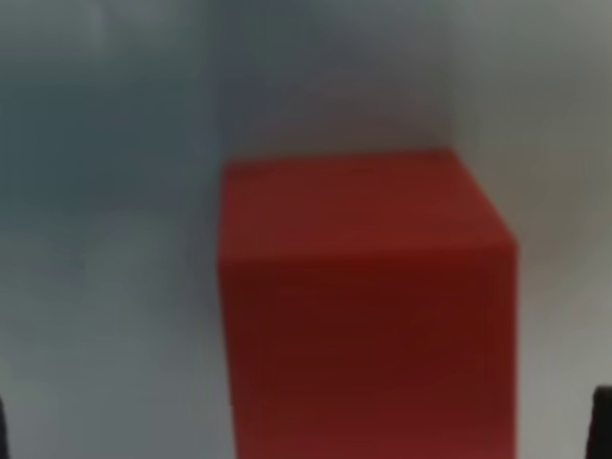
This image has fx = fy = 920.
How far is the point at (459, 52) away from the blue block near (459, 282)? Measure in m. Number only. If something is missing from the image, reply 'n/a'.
n/a
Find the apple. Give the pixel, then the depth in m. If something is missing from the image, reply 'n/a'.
n/a
Compute the depth of the point at (173, 157) in camera coordinates. Measure in m. Number only.
0.156
Any red block in view? Reply YES or NO.
YES.
